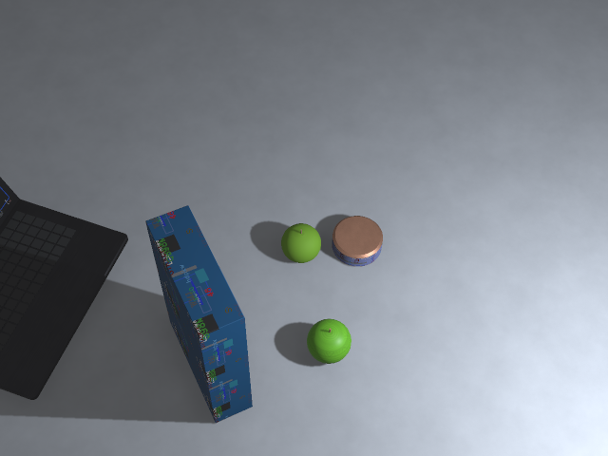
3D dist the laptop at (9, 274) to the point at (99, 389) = 0.26 meters
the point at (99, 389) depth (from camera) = 1.33 meters
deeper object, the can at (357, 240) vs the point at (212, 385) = The can at (357, 240)
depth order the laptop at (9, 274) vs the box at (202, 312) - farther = The laptop
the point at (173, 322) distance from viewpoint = 1.34 meters
